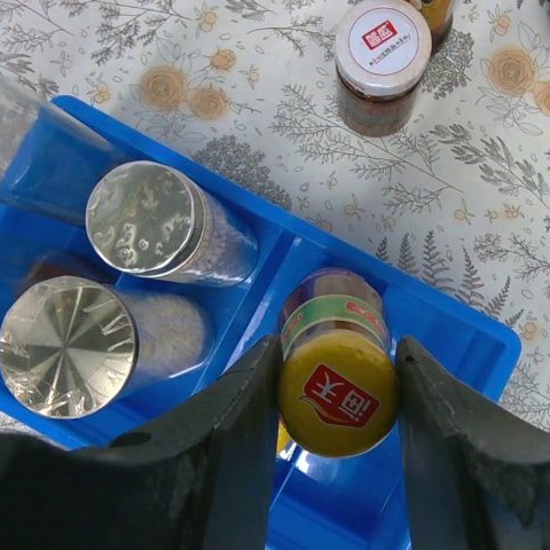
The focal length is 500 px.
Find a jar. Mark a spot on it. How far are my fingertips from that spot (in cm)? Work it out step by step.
Where the fingertips would meet: pixel (339, 341), depth ≈ 14.9 cm
Jar: pixel (382, 46), depth ≈ 31.1 cm
Forward = object depth − fingertip depth = 31.1 − 14.9 = 16.2 cm
Right of the fingertips ≈ 2.6 cm
Down from the fingertips ≈ -16.6 cm
Distance = √(forward² + right² + down²) = √(16.2² + 2.6² + (-16.6)²) = 23.3 cm
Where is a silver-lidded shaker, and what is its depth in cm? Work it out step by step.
Pixel: (166, 235)
Edge pixels: (165, 280), (181, 174)
Size in pixels = √((181 − 165)² + (280 − 174)²) = 107 px
Actual size ≈ 5.5 cm
Depth = focal length × actual size ÷ size in pixels = 500 × 5.5 ÷ 107 = 25.7 cm
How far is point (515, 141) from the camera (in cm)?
40.3
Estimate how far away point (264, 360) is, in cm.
11.8
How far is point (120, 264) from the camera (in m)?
0.247
